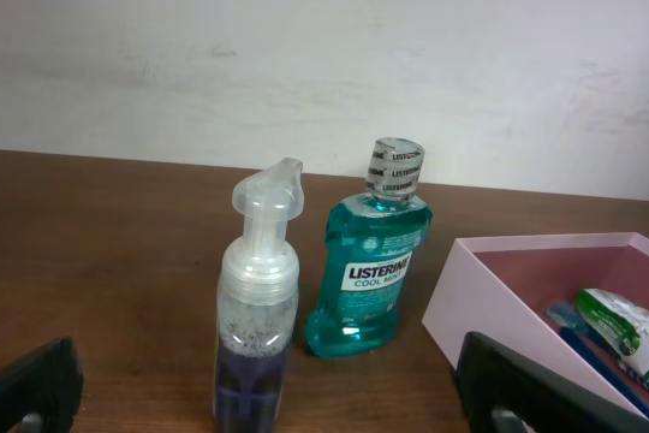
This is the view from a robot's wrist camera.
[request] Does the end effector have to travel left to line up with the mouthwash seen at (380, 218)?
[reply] nope
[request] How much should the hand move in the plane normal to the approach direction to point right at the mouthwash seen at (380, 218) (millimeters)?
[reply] 69 right and 38 down
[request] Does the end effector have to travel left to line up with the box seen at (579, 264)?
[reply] nope
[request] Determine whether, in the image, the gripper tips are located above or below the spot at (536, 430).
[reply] above
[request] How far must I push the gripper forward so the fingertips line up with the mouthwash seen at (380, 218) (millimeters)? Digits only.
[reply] 153
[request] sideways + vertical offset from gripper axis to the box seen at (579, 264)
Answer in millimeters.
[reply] 283 right and 123 down
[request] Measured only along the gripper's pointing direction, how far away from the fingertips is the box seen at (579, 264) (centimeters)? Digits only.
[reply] 23.1
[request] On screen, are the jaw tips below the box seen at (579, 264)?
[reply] yep
